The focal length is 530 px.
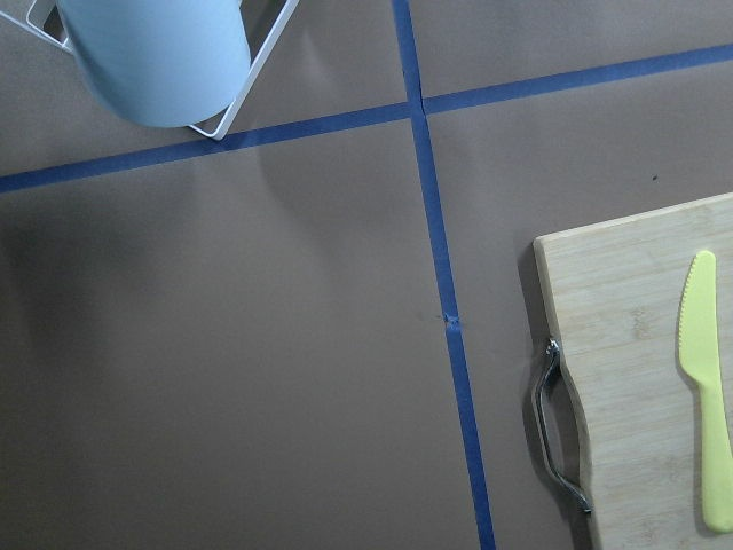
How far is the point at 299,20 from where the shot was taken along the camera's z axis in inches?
12.57

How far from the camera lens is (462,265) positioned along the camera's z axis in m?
0.33

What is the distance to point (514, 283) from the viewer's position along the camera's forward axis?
1.084ft

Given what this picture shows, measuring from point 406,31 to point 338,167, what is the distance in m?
0.09

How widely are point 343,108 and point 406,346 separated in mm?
152

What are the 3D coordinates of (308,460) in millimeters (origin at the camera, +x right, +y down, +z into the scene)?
(-37, 116, 341)

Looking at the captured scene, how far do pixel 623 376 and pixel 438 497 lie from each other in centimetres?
13.8

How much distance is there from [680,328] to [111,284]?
347 mm

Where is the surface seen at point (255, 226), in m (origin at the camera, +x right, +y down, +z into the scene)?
(-0.069, -0.032, 0.330)

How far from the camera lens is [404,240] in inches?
12.95

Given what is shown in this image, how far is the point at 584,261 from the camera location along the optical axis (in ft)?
1.03

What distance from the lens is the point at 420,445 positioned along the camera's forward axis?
33.9cm

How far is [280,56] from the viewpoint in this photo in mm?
321

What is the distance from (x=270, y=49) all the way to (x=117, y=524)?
316 millimetres

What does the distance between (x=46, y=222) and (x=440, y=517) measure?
1.020ft

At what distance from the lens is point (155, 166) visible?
32.8 cm

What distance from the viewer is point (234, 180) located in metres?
0.33

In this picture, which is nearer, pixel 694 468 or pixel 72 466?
pixel 694 468

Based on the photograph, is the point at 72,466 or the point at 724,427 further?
the point at 72,466

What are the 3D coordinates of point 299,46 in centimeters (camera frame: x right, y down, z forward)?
(-4.1, -13.9, 32.1)
